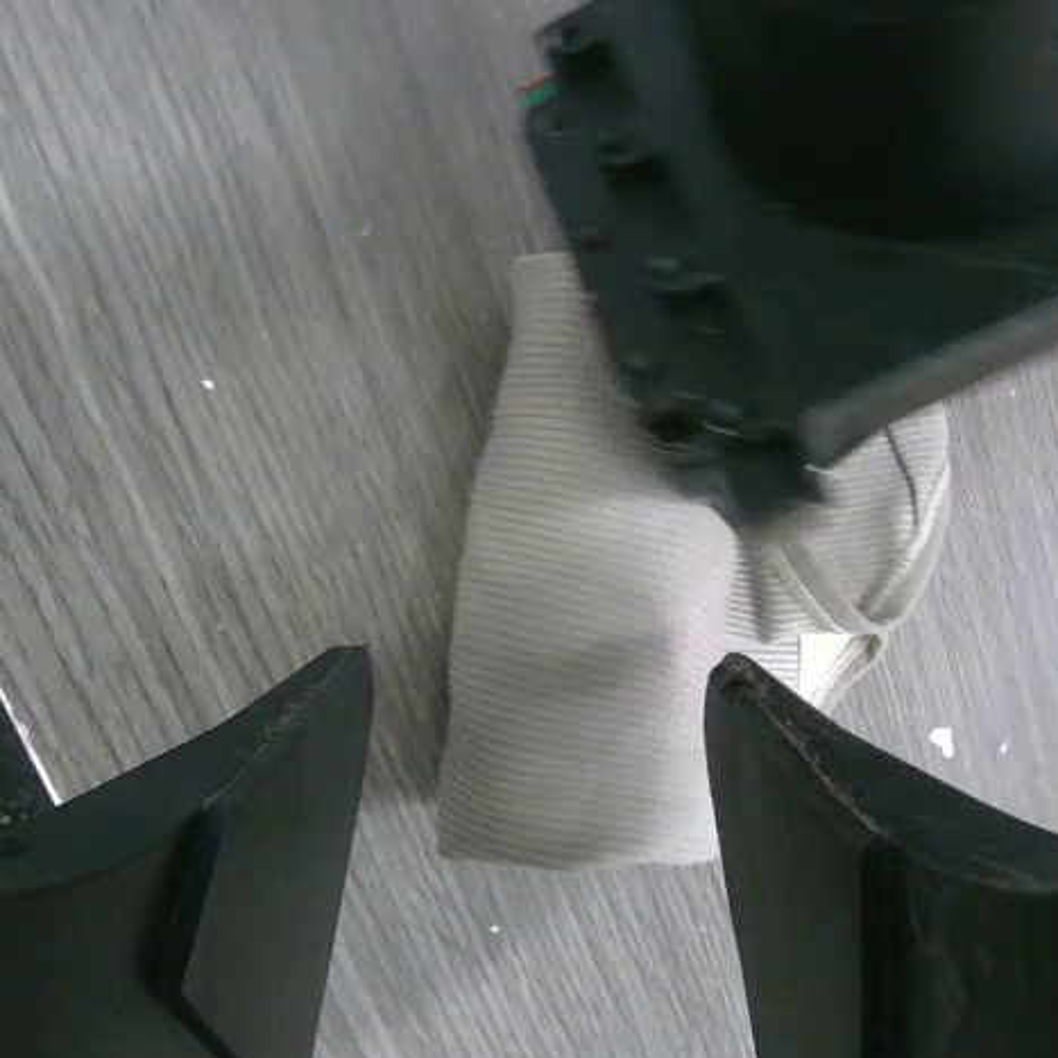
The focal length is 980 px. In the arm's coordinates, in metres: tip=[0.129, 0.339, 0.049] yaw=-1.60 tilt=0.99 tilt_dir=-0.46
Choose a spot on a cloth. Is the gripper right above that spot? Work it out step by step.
Cloth: pixel (612, 587)
Where the gripper would land: (452, 659)
Error right in the image ≈ 0.021 m
Error up in the image ≈ 0.012 m
Image right, in the arm's axes = (cos(yaw), sin(yaw)) = (cos(-1.60), sin(-1.60)) = (-0.029, -1.000)
Image up, in the arm's axes = (-sin(yaw), cos(yaw)) = (1.000, -0.029)
Move = error right * image right + error up * image up = 0.021 * (-0.029, -1.000) + 0.012 * (1.000, -0.029) = (0.011, -0.021) m
Target = tip + move = (0.129, 0.339) + (0.011, -0.021) = (0.140, 0.318) m
Length of the move = sqrt(0.011^2 + (-0.021)^2) = 0.024 m
Lined up (within 0.02 m)? 0.024 >= 0.02, so no
